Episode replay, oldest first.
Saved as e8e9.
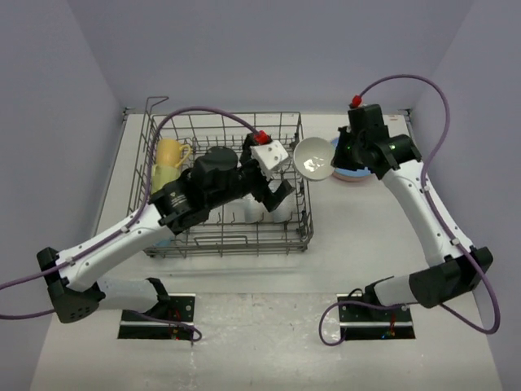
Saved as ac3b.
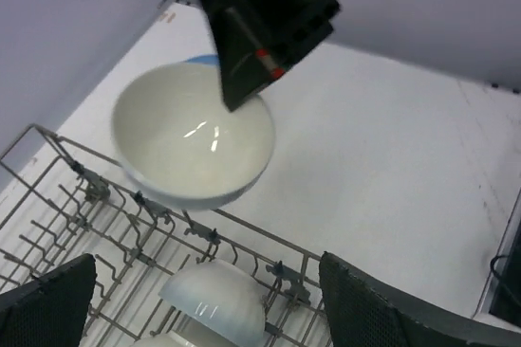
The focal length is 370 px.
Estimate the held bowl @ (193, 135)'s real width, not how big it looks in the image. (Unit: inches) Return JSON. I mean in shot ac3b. {"estimate_in": 4.7}
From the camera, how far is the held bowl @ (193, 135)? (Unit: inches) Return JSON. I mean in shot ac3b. {"estimate_in": 12.3}
